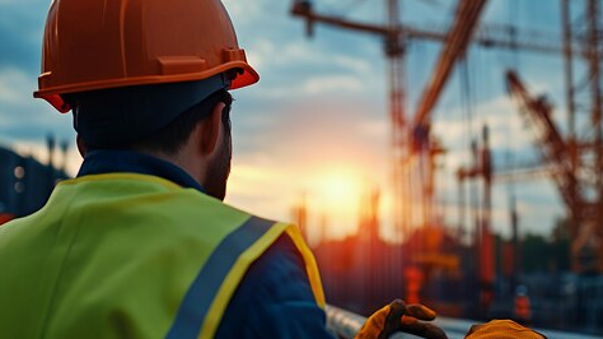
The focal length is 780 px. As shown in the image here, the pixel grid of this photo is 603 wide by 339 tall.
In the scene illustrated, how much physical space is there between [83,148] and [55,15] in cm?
27

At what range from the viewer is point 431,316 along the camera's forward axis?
217 centimetres

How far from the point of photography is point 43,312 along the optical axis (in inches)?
49.2

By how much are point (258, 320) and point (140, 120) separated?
497 millimetres

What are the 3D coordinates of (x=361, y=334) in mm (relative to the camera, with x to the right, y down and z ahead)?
(175, 476, 2253)

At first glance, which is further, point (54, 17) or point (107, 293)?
point (54, 17)

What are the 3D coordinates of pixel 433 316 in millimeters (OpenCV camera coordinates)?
(366, 409, 2162)

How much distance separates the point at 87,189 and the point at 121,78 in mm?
221

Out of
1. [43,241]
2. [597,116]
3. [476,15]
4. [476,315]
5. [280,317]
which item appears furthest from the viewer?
[597,116]

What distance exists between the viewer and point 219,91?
1575 millimetres

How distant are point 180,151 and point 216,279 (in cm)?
38

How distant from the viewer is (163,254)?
47.6 inches

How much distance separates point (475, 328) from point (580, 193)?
35.4 meters

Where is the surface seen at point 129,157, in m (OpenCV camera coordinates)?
(-0.31, -0.02, 1.42)

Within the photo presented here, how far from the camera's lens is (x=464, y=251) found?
41027 mm

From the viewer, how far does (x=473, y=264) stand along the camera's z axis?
25173 mm

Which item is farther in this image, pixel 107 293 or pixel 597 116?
pixel 597 116

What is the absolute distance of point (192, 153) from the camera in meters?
1.48

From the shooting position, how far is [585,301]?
23.8 m

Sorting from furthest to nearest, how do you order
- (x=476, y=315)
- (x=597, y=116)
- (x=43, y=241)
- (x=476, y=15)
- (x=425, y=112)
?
(x=425, y=112) → (x=597, y=116) → (x=476, y=15) → (x=476, y=315) → (x=43, y=241)

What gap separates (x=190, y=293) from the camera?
116cm

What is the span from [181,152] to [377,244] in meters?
26.0
